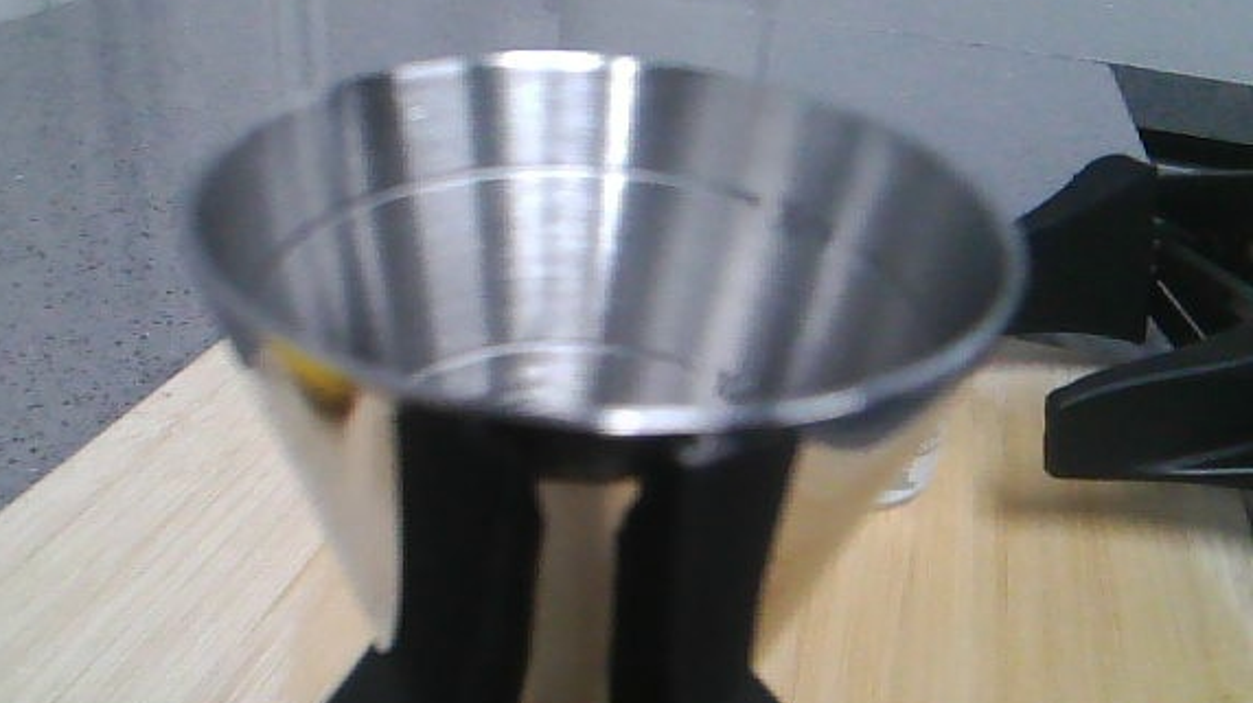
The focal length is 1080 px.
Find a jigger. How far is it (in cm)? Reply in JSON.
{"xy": [599, 329], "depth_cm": 11.8}
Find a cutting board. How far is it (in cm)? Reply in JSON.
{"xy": [1021, 653], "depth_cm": 22.9}
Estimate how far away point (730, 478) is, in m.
0.05
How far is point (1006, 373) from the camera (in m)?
0.33
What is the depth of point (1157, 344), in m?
0.33
